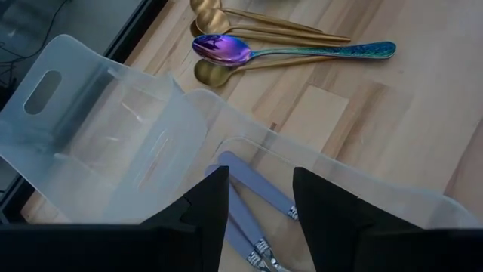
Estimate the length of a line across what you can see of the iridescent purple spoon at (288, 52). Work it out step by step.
Real size ≈ 20.0 cm
Edge pixels: (193, 49), (390, 57)
Apparent size = √((390 - 193)² + (57 - 49)²) = 197 px
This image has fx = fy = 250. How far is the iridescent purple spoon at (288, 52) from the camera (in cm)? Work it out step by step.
Distance = focal length × real size / apparent size = 250 × 20.0 / 197 = 25.4 cm
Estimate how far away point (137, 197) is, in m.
0.27
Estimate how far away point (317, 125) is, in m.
0.23
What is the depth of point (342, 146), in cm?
21.9
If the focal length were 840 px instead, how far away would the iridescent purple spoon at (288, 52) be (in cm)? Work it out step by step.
Distance = focal length × real size / apparent size = 840 × 20.0 / 197 = 85.3 cm
